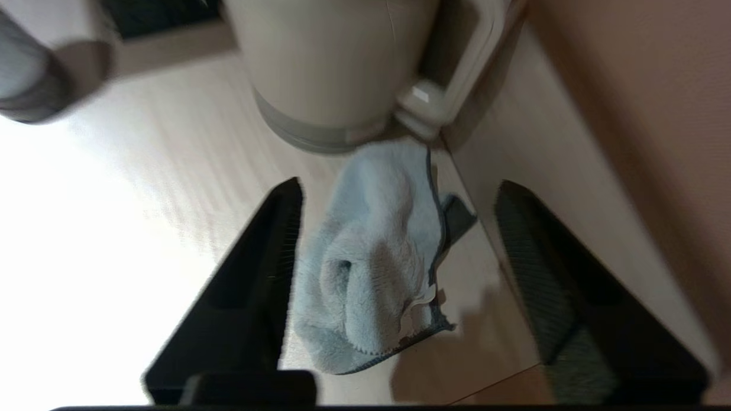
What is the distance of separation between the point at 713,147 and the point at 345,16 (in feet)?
0.625

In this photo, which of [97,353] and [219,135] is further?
[219,135]

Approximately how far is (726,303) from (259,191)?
32.0cm

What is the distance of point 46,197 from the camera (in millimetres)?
331

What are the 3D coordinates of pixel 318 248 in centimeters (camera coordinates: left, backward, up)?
(3.7, -30.5, -3.4)

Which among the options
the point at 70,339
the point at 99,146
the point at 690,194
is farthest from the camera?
the point at 99,146

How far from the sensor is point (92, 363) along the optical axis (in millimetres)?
292

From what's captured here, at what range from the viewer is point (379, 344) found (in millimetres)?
265

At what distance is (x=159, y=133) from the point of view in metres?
0.358

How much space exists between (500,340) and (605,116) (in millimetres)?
202

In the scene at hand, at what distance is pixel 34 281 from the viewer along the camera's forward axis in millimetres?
308

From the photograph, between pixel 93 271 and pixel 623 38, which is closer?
pixel 623 38

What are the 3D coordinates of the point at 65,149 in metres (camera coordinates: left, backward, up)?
(0.270, -0.347, 0.050)

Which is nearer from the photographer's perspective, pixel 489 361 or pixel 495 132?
pixel 495 132

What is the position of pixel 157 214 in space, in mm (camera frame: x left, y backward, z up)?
(180, -332, -8)

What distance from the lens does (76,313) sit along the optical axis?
0.303 m

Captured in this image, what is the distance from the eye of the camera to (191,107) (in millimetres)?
369

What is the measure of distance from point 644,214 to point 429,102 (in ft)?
0.523

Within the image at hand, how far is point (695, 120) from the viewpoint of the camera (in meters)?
0.160

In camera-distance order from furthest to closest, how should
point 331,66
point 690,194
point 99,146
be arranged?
point 99,146, point 331,66, point 690,194

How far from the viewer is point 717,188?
0.161 m

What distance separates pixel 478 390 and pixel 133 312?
285mm

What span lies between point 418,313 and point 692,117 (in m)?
0.228
